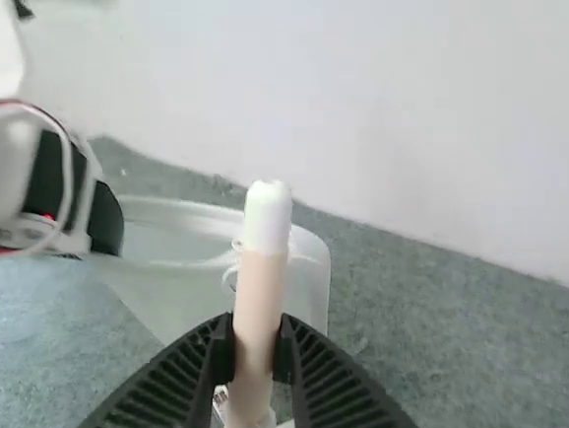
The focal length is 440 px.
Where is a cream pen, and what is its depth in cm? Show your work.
Pixel: (250, 419)
Opposite edges: (232, 325), (277, 329)
Apparent size = √((277 - 232)² + (329 - 325)²) = 45 px
Actual size ≈ 1.3 cm
Distance from the camera = focal length × actual size / apparent size = 440 × 1.3 / 45 = 12.7 cm
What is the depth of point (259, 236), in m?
0.119
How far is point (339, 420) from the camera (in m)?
0.090
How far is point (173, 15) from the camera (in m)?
0.511
